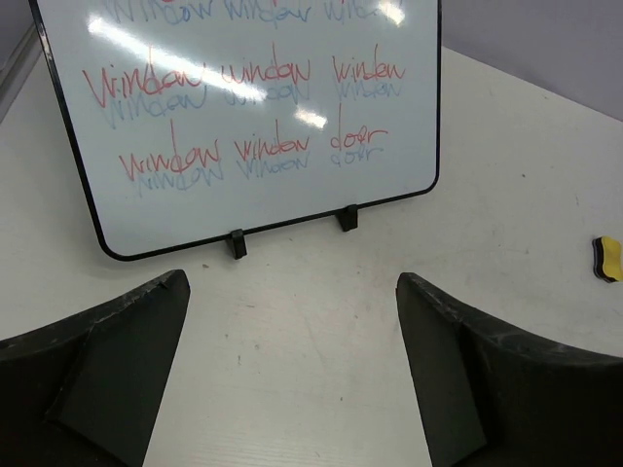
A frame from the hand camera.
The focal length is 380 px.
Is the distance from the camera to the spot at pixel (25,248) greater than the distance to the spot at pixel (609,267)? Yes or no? no
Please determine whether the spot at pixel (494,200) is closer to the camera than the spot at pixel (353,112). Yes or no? no
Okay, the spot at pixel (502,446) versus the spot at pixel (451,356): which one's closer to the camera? spot at pixel (502,446)
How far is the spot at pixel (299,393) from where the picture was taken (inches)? 16
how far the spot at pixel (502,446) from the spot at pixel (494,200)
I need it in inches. 23
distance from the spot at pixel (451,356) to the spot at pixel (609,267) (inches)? 26
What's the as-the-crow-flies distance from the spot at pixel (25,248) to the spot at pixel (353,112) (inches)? 15
